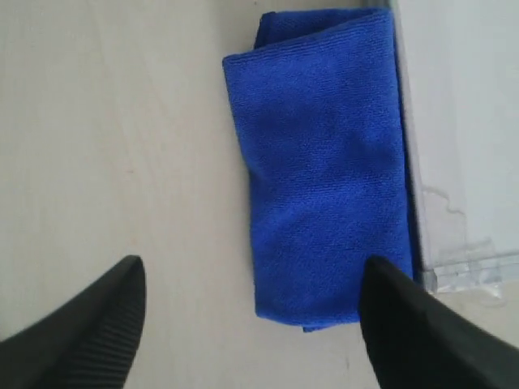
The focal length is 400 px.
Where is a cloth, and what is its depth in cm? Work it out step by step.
Location: (325, 162)
Opposite edges: (249, 176), (405, 159)
Apparent size = √((405 - 249)² + (176 - 159)²) = 157 px
Physical size ≈ 8.0 cm
Depth = focal length · physical size / apparent size = 400 · 8.0 / 157 = 20.4 cm
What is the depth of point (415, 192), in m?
0.231
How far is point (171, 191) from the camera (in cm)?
23.0
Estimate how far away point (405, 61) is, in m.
0.230
